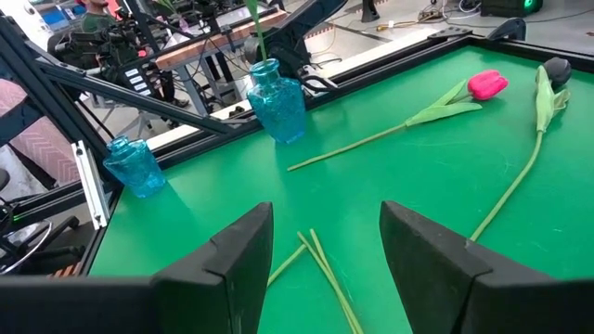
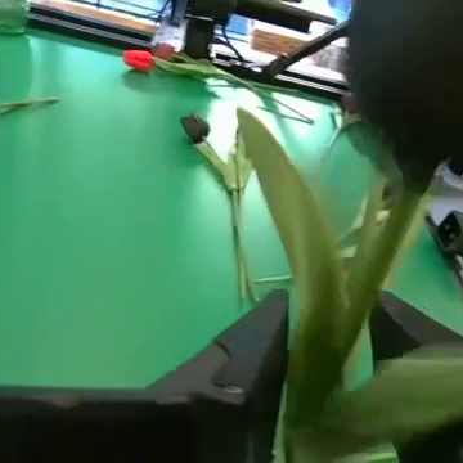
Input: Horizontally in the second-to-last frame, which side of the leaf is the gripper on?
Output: Left.
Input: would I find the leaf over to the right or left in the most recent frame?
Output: Right.
